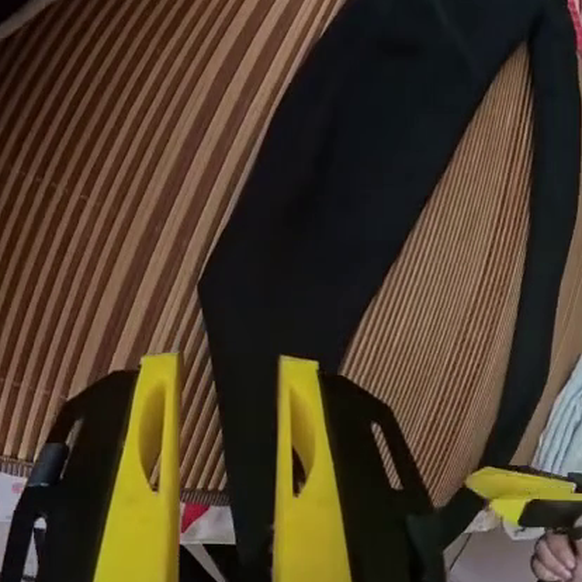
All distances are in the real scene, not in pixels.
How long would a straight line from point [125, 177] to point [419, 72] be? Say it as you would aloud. ten inches
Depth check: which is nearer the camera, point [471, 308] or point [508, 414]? point [471, 308]
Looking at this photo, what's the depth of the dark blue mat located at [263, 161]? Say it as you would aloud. dark blue mat not visible
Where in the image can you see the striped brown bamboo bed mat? [70, 198]
